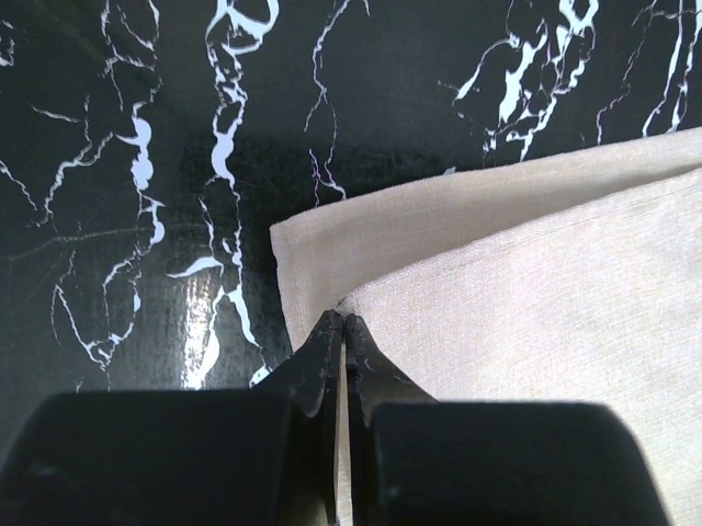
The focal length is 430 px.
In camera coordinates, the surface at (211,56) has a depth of 18 centimeters.
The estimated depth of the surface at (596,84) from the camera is 21 centimeters.
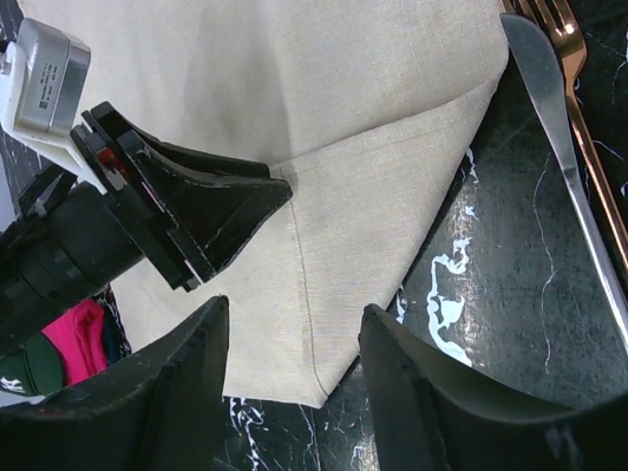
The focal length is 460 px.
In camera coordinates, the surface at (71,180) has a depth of 26 centimeters.
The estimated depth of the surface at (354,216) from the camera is 30 centimeters.
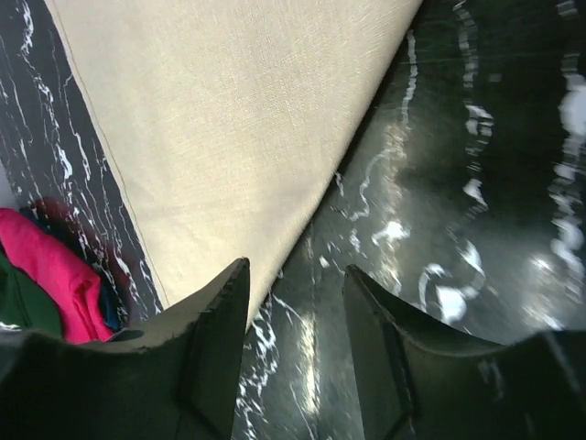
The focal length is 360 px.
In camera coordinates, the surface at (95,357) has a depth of 4 centimeters.
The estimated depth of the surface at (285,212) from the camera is 24 centimeters.
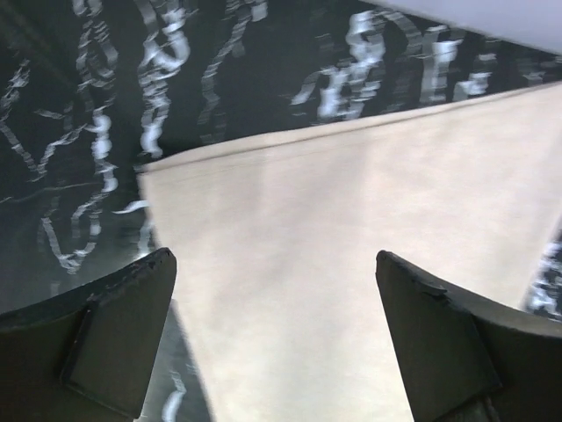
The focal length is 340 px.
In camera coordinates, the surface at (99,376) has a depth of 9 centimeters.
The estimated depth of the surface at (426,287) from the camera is 10 centimeters.
